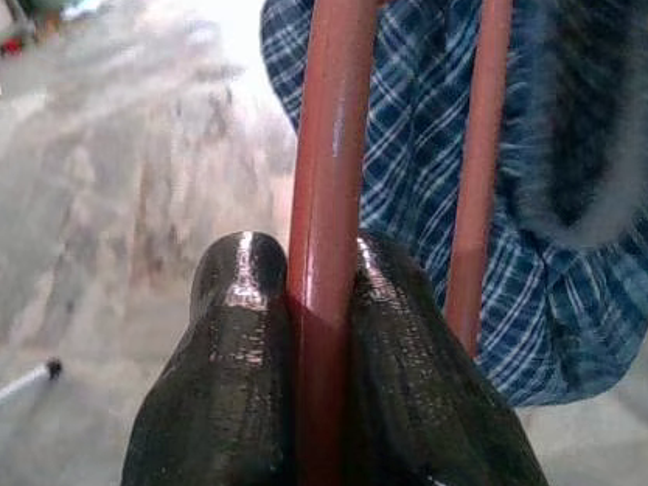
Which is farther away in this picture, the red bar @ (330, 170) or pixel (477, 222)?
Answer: Pixel (477, 222) is more distant.
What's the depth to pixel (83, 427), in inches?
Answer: The camera is 39.3 inches from pixel (83, 427).
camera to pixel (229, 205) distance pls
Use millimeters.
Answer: The depth is 1319 millimeters.
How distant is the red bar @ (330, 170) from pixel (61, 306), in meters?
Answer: Approximately 1.240 meters.
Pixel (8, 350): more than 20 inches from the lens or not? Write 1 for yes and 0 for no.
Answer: 1
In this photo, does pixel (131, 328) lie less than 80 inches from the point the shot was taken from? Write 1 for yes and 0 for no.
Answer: 1
